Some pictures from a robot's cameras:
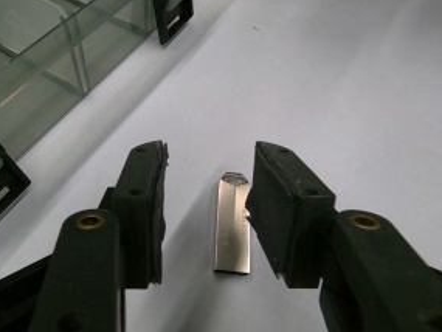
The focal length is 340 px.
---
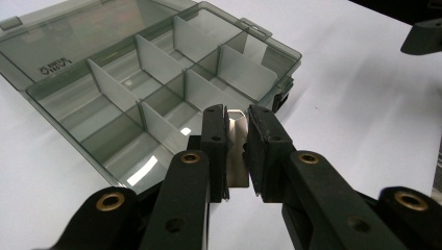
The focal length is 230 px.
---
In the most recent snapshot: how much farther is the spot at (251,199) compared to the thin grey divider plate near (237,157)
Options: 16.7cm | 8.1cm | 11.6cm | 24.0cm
8.1cm
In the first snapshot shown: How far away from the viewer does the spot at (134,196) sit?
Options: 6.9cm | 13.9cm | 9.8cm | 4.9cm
6.9cm
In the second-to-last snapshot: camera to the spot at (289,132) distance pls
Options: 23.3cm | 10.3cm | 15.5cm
15.5cm
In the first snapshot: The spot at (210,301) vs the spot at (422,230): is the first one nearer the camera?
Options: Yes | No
Yes
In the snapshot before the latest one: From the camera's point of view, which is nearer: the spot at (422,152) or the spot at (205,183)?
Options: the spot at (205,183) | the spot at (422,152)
the spot at (205,183)
